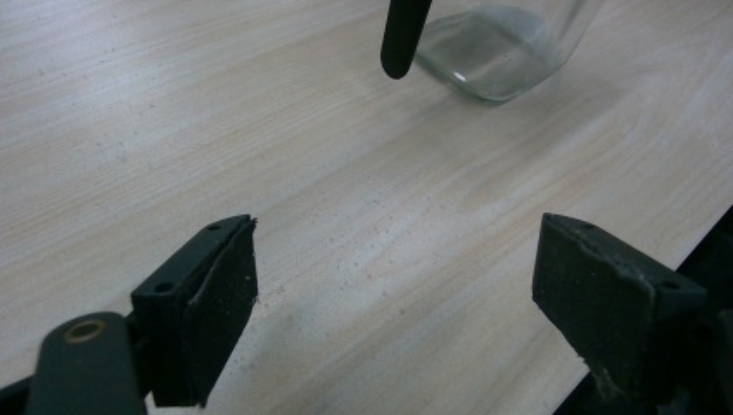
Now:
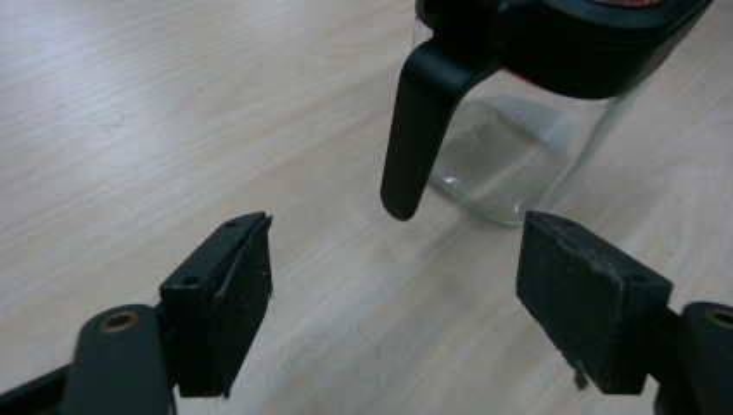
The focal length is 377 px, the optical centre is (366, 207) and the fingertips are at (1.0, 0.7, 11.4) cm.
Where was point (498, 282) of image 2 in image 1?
[474, 143]
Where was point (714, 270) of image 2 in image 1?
[658, 150]
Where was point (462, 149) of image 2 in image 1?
[454, 44]
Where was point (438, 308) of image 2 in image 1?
[421, 156]
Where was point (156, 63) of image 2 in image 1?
out of view
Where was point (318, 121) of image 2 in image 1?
[329, 13]
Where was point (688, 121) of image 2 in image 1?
[664, 41]
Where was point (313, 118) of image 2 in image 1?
[324, 10]
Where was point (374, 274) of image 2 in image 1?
[369, 128]
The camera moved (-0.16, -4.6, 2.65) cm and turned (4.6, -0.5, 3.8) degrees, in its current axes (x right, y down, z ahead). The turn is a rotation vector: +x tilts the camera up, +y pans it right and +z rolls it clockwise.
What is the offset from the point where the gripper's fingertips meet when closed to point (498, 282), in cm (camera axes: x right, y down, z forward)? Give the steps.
Same point in image 1: (474, 143)
Lens distortion: small
With the camera's turn undone = (474, 143) rotated by (-4.6, 0.5, -3.8) degrees = (473, 167)
Disparity in y = 167 - 282 = -115 px
Pixels from centre = 167 - 207 = -40 px
Depth = (focal length · move down - pixels from centre · move ahead) / disparity = (377 · (-4.6) - (-40) · 2.65) / (-115) = (-1734.2 - (-106)) / (-115) = -1628.2 / (-115) = 14.2 cm
Right of the camera = (x - centre x) · depth / focal length = (498 - 366) · 14.2 / 377 = 5.0 cm
Down from the camera = (y - centre y) · depth / focal length = (282 - 207) · 14.2 / 377 = 2.8 cm
Offset = (right, down, depth) - fingertips = (5.0, 2.8, 14.2) - (1.0, 0.7, 11.4) = (4.0, 2.1, 2.8) cm
Is that point where the fingertips would close? no
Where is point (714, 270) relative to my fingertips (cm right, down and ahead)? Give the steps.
Same point in image 1: (658, 150)
Lens distortion: small
With the camera's turn undone = (658, 150) rotated by (-4.6, 0.5, -3.8) degrees = (657, 161)
Disparity in y = 161 - 270 = -109 px
Pixels from centre = 161 - 207 = -46 px
Depth = (focal length · move down - pixels from centre · move ahead) / disparity = (377 · (-4.6) - (-46) · 2.65) / (-109) = (-1734.2 - (-121.9)) / (-109) = -1612.3 / (-109) = 14.8 cm
Right of the camera = (x - centre x) · depth / focal length = (714 - 366) · 14.8 / 377 = 13.7 cm
Down from the camera = (y - centre y) · depth / focal length = (270 - 207) · 14.8 / 377 = 2.5 cm
Offset = (right, down, depth) - fingertips = (13.7, 2.5, 14.8) - (1.0, 0.7, 11.4) = (12.7, 1.8, 3.4) cm
Is that point where the fingertips would close? no
